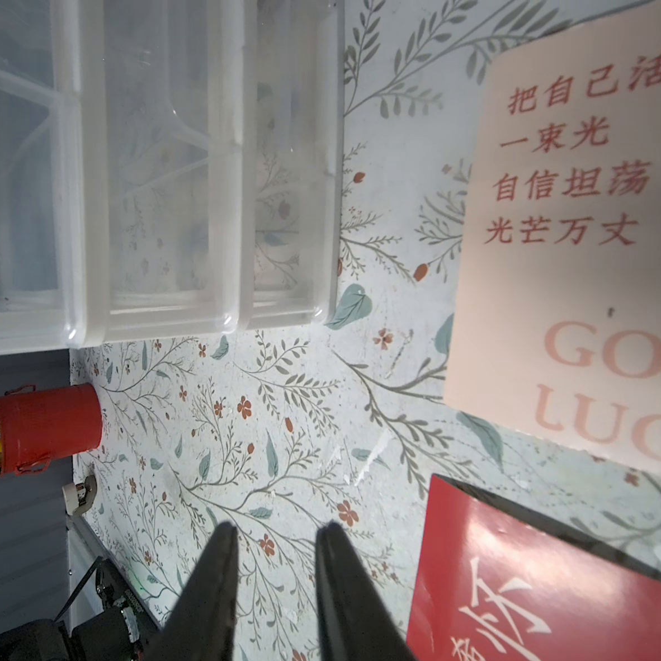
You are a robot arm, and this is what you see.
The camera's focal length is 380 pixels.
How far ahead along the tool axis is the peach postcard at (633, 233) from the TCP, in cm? 6.9 centimeters.
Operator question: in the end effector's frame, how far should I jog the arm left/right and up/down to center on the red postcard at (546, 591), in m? Go 0.107 meters right and 0.070 meters down.
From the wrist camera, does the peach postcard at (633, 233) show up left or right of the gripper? Right, that's it.
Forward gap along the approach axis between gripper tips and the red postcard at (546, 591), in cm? About 3.1 centimeters, forward only.
